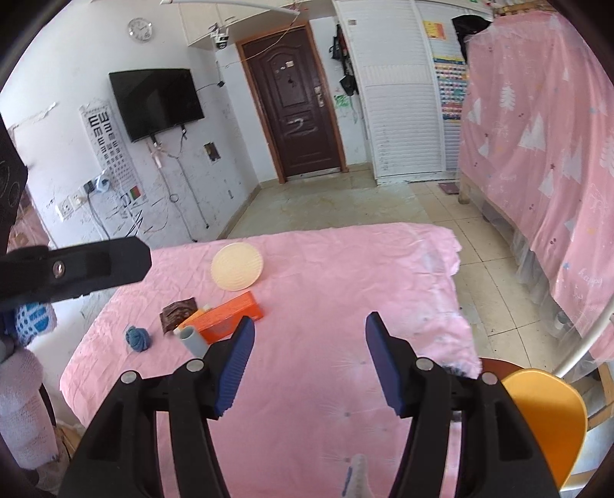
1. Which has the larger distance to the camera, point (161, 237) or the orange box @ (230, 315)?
point (161, 237)
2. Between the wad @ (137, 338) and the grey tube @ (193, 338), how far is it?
12.4 centimeters
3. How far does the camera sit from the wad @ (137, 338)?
23.0 centimeters
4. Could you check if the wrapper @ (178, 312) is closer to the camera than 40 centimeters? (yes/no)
yes
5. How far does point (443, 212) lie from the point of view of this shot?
162.9 centimeters
